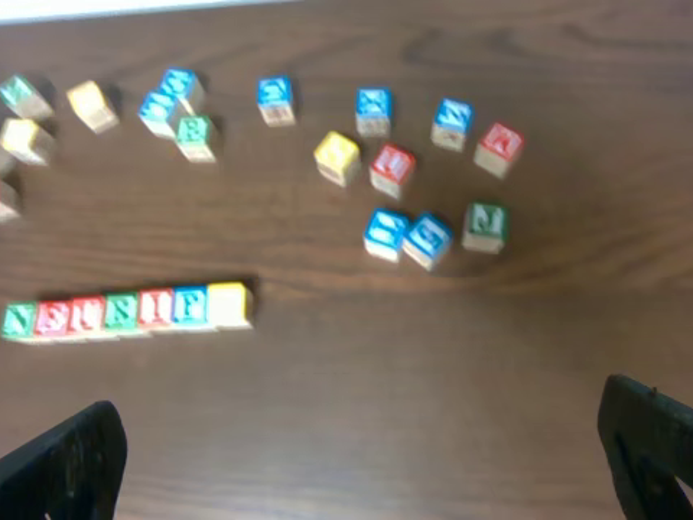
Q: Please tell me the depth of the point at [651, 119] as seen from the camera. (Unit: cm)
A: Estimated at 44.4 centimeters.
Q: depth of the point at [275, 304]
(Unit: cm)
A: Close to 41.5 centimeters.
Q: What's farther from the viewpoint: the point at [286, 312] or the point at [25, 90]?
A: The farther one is the point at [25, 90].
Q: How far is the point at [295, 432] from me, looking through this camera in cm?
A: 37.9 centimeters or so.
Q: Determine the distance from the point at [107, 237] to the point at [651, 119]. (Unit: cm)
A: Best guess: 53.5 centimeters.
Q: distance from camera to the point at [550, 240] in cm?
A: Estimated at 41.3 centimeters.
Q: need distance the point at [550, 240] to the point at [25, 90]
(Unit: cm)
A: They're about 53.9 centimeters apart.
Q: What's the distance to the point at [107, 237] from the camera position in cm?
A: 45.0 centimeters.
